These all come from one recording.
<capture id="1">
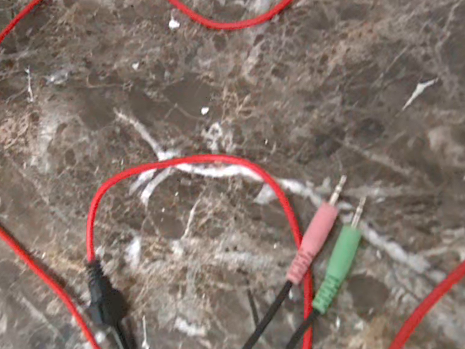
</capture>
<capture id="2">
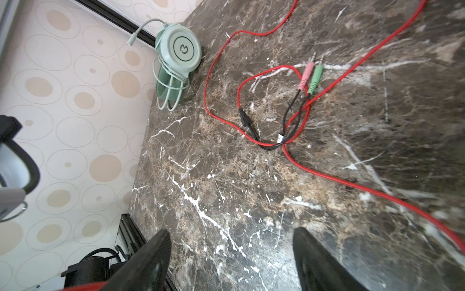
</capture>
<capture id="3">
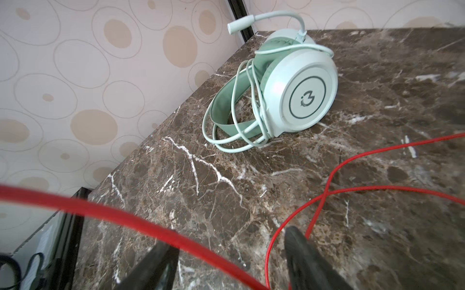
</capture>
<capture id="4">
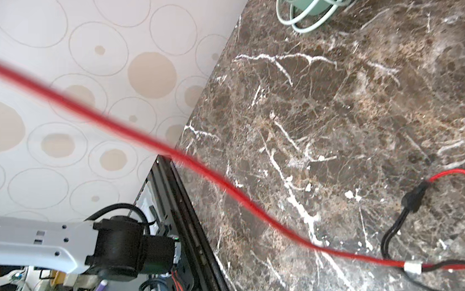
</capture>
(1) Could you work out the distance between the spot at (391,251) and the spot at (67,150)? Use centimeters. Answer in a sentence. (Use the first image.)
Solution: The segment joining the spot at (391,251) and the spot at (67,150) has a length of 18.2 centimetres.
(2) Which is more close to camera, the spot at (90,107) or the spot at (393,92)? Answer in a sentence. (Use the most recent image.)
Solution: Weighing the spot at (90,107) against the spot at (393,92) for camera distance, the nearer is the spot at (393,92).
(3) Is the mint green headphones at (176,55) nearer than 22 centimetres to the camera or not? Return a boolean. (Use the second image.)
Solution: False
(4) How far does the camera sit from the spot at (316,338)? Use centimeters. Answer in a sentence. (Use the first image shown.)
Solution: The spot at (316,338) sits 17.5 centimetres from the camera.
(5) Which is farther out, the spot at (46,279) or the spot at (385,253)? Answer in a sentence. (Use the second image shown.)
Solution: Ranking the spot at (46,279) and the spot at (385,253) by depth, the farther comes out as the spot at (46,279).
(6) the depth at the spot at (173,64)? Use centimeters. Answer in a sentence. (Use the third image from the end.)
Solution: The spot at (173,64) appears at a camera distance of 39.6 centimetres.
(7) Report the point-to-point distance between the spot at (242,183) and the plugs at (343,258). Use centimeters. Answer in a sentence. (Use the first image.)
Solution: The distance of the spot at (242,183) from the plugs at (343,258) is about 5.8 centimetres.
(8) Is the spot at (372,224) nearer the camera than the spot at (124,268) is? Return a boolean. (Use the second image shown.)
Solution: False
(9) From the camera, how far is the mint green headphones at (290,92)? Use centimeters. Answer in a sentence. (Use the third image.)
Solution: The camera is separated from the mint green headphones at (290,92) by 19.3 centimetres.
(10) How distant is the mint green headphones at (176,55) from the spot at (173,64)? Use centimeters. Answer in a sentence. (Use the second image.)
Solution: The spot at (173,64) and the mint green headphones at (176,55) are 2.1 centimetres apart.
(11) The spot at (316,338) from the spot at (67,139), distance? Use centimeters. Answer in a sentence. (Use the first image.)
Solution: A string stretched from the spot at (316,338) to the spot at (67,139) would measure 17.2 centimetres.
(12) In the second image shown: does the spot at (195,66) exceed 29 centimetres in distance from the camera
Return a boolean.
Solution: True
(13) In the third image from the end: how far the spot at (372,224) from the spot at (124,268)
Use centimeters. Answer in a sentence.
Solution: Between the spot at (372,224) and the spot at (124,268), the distance is 18.3 centimetres.
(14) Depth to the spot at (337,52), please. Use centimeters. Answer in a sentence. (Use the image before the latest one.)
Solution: The z-distance from the camera to the spot at (337,52) is 30.3 centimetres.
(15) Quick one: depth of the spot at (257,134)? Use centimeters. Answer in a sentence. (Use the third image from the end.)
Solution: The camera is separated from the spot at (257,134) by 25.1 centimetres.
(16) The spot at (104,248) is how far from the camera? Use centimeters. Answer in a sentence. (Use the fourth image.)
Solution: The spot at (104,248) sits 46.8 centimetres from the camera.
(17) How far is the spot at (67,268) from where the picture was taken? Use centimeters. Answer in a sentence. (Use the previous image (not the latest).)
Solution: Along the camera's viewing axis, the spot at (67,268) is 33.8 centimetres out.
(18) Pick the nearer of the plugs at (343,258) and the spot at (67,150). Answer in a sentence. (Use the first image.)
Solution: The plugs at (343,258) and the spot at (67,150) differ in depth, and the closer of them is the plugs at (343,258).
